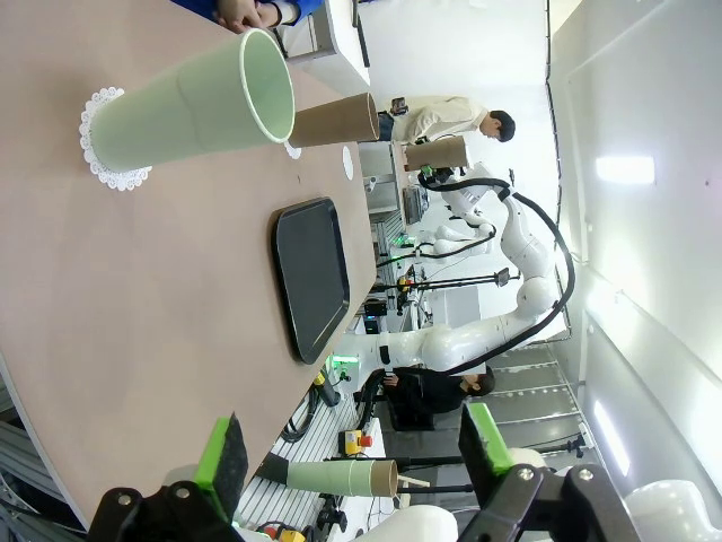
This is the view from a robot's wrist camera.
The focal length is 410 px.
Find the depth of the mint cup @ x=193, y=110.
Options: 0.39 m | 0.24 m | 0.63 m
Answer: 0.24 m
Find the depth of the surface at x=633, y=399.
Options: 1.71 m | 2.79 m
Answer: 2.79 m
Find the depth of the surface at x=624, y=210.
Options: 4.94 m | 2.74 m
Answer: 2.74 m
